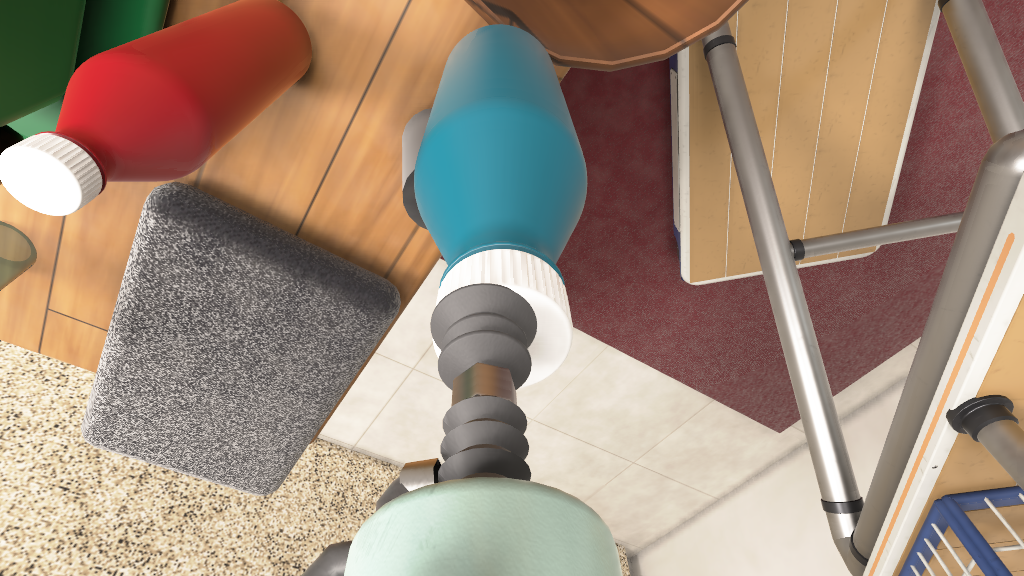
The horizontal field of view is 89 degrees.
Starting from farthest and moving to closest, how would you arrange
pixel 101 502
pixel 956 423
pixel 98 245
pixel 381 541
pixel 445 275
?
pixel 101 502
pixel 98 245
pixel 956 423
pixel 445 275
pixel 381 541

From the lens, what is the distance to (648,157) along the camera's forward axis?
1361 millimetres

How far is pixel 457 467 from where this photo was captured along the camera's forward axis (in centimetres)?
8.7

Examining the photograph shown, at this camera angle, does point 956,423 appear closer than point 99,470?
Yes

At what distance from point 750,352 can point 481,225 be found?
1.840 m

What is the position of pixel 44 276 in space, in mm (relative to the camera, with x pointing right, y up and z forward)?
(-553, 14, 624)

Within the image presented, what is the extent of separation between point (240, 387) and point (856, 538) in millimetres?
847

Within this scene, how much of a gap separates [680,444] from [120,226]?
1983mm

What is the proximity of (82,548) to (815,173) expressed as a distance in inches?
82.36

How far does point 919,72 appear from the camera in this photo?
1.114 m

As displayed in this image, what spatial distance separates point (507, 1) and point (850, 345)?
6.067ft

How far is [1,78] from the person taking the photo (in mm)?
369

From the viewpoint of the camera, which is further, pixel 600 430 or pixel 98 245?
pixel 600 430

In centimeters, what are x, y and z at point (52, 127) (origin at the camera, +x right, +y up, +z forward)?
(-43.2, 15.1, 49.5)

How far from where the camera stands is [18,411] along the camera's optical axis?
152.6cm

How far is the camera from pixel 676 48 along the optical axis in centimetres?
31.6

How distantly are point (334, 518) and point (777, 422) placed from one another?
5.437ft

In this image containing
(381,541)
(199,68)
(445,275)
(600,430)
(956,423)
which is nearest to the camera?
(381,541)

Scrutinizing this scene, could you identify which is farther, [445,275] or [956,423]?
[956,423]

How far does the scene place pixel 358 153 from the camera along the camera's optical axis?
0.542m

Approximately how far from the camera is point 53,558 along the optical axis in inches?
53.08

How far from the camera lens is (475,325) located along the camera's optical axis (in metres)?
0.111

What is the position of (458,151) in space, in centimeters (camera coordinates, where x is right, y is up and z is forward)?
(-1.7, 4.3, 16.5)
